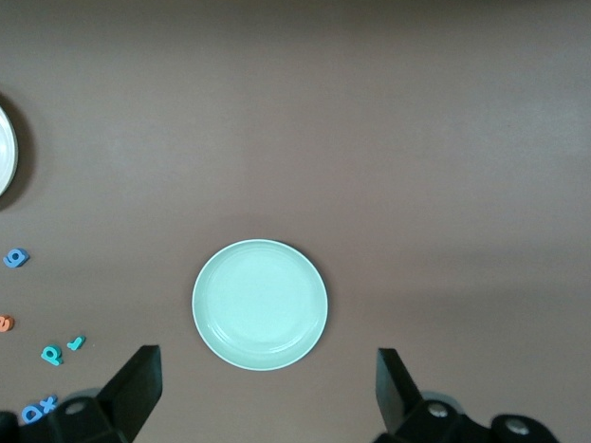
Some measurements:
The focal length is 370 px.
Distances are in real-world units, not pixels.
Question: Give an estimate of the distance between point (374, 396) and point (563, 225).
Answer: 0.378 m

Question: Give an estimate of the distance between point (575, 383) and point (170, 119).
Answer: 0.723 m

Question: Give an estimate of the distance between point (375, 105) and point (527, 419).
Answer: 0.479 m

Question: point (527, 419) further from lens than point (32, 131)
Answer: Nope

